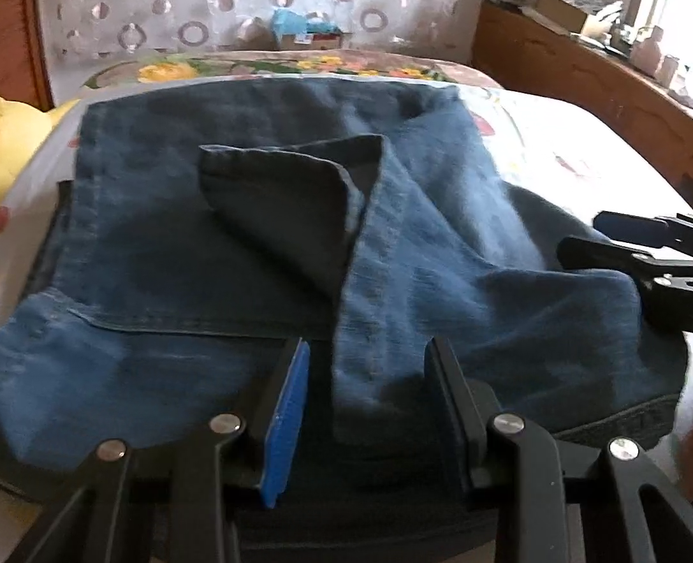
The camera is separated from the point at column 680, row 358 by 4 inches.
Of the point at column 337, row 6 and the point at column 554, row 297, the camera is closer to the point at column 554, row 297.
The point at column 454, row 129 has a depth from the camera of 9 inches.
From the camera's viewpoint, the farther of the point at column 317, row 154 and the point at column 298, row 40 is the point at column 298, row 40.
From the lens, the point at column 486, row 324 is about 5 inches away.
The point at column 680, row 358 lies at a distance from the point at column 486, row 324 of about 3 inches.
